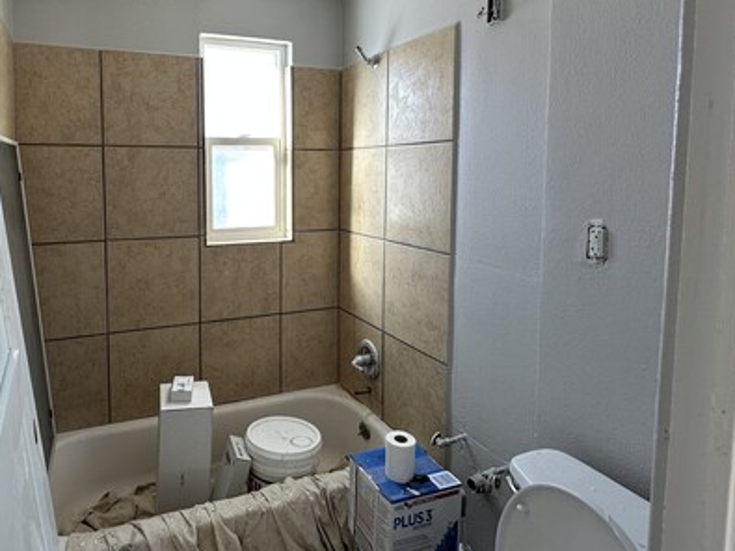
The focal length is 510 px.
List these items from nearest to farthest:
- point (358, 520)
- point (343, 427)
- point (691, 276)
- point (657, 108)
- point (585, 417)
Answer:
point (691, 276) → point (657, 108) → point (585, 417) → point (358, 520) → point (343, 427)

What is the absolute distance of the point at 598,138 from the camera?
1.32 metres

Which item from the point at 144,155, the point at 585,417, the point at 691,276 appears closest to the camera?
the point at 691,276

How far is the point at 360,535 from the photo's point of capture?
1709mm

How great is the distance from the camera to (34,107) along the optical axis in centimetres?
176

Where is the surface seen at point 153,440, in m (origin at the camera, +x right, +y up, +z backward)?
(-0.95, -0.71, -2.23)

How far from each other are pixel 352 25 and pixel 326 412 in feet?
6.03

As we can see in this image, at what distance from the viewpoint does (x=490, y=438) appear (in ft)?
5.95

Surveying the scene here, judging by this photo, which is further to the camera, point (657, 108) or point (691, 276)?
point (657, 108)

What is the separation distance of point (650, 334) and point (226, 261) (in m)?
1.63

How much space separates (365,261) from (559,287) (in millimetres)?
1032

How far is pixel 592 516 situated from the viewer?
1.20 m

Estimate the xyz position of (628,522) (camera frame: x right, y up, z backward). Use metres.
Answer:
(0.48, -0.46, -1.17)

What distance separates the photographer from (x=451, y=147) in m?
1.81

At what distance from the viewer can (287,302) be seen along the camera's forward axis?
2.50 metres

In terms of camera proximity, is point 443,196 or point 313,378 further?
point 313,378

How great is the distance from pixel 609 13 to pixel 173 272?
5.93ft

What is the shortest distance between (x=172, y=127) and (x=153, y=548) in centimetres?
154

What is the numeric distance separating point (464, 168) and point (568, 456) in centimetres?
88

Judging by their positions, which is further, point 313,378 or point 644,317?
point 313,378

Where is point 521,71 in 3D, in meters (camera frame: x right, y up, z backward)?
(0.43, 0.60, -1.52)

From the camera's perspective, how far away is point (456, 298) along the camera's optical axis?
187 cm

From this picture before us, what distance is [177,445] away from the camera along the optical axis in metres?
1.92
